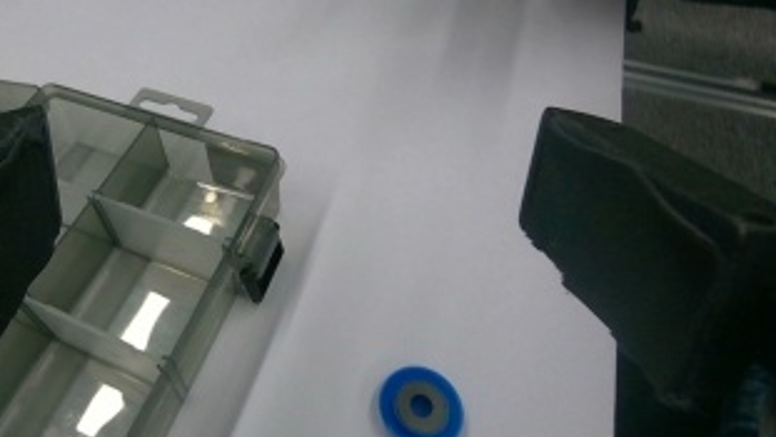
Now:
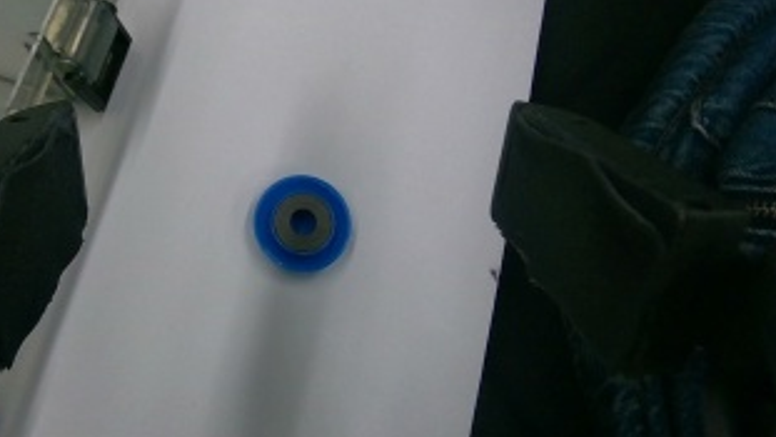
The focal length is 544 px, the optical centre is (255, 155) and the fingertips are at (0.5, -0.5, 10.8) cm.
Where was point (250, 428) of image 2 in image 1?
out of view
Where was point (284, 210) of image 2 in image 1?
[404, 395]
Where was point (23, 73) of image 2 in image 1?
[214, 269]
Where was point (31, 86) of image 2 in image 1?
[220, 276]
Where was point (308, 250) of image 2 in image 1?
[426, 433]
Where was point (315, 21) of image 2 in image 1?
[423, 241]
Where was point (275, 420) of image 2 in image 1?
out of view
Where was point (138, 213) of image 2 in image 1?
[282, 388]
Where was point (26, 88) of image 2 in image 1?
[217, 277]
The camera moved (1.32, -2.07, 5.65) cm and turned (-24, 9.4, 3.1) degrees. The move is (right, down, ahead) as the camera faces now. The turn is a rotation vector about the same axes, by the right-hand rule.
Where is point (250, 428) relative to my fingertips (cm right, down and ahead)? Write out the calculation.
Match in image 1: out of view, so can't triangulate
Depth ≈ 15.5 cm
Right of the camera = (x − centre x) × depth / focal length = (250 − 255) × 15.5 / 544 = -0.1 cm
Down from the camera = (y − centre y) × depth / focal length = (428 − 155) × 15.5 / 544 = 7.8 cm
From the fingertips = (right, down, depth) − fingertips = (-0.1, 7.8, 15.5) − (0.5, -0.5, 10.8) = (-0.6, 8.3, 4.7) cm
Between the fingers? no
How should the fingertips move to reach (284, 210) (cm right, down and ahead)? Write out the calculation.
Match in image 1: (404, 395)
Lens distortion: small
Corrected for the turn = (404, 395) rotated by (24, -9.4, -3.1) degrees = (308, 145)
Shift in y = 145 − 210 = -65 px
Pixels from centre = 145 − 155 = -10 px
Depth = (focal length × move down − pixels from centre × move ahead) / shift = (544 × (-2.07) − (-10) × 5.65) / (-65) = (-1126.08 − (-56.5)) / (-65) = -1069.58 / (-65) = 16.5 cm
Right of the camera = (x − centre x) × depth / focal length = (284 − 255) × 16.5 / 544 = 0.9 cm
Down from the camera = (y − centre y) × depth / focal length = (210 − 155) × 16.5 / 544 = 1.7 cm
From the fingertips = (right, down, depth) − fingertips = (0.9, 1.7, 16.5) − (0.5, -0.5, 10.8) = (0.4, 2.2, 5.7) cm
Between the fingers? no
